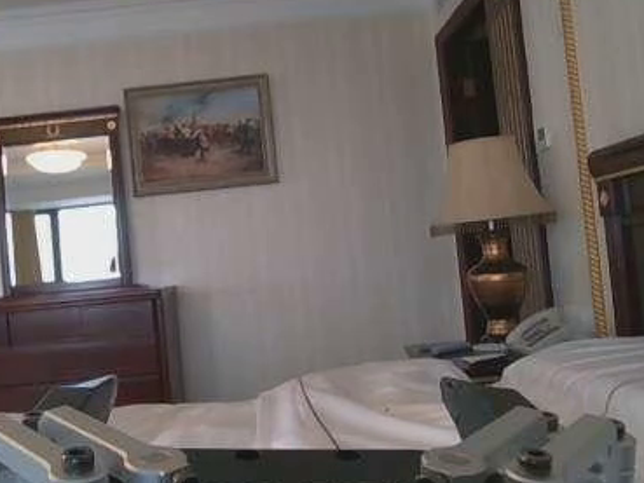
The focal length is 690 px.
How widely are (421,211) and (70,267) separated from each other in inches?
75.11

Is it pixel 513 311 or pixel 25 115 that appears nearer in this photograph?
pixel 513 311

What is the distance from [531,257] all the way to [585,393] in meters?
1.340

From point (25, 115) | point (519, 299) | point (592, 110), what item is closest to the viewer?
point (592, 110)

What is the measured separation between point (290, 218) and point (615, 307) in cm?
198.6

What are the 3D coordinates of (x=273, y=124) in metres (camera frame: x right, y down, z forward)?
(-0.268, -0.634, 3.699)

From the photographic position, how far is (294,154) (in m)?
3.705

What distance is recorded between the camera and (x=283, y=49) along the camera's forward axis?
3715mm

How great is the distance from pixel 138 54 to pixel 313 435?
3088mm

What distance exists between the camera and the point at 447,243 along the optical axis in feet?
12.315

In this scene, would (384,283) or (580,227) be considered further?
(384,283)

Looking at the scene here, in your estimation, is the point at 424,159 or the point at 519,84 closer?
the point at 519,84

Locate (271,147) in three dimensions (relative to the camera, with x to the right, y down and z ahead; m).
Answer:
(-0.277, -0.509, 3.688)

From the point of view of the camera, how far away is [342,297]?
370.0 cm

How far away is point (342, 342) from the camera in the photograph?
369.1 centimetres

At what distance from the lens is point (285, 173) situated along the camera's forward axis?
3697mm

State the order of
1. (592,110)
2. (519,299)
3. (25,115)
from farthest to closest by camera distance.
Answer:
(25,115)
(519,299)
(592,110)

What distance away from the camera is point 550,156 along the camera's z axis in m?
2.477

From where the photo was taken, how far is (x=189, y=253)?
11.943 feet

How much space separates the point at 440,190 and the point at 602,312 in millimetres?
1664

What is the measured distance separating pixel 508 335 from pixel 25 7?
3.002m

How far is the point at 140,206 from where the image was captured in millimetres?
3626

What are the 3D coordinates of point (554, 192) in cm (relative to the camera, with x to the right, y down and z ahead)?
(80.1, -17.1, 247.3)
